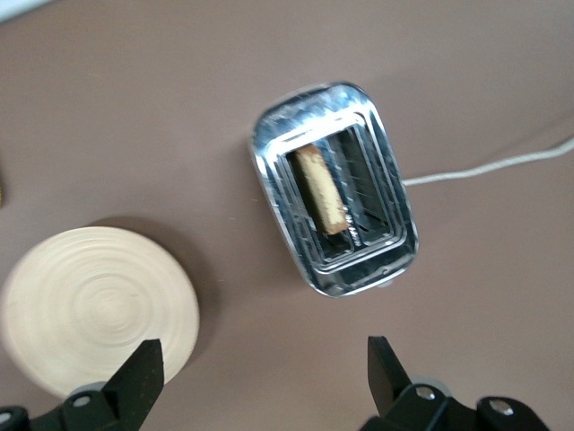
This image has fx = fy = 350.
How far does the camera sit from pixel column 484, row 191 in centimetres? Just the number.
Answer: 60.5
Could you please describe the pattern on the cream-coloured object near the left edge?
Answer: Concentric rings
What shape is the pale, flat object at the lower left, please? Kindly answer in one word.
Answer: Round
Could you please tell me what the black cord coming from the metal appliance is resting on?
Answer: The cord is actually white, and it rests on a brownish surface.
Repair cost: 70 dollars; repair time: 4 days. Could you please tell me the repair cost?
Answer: 70 dollars
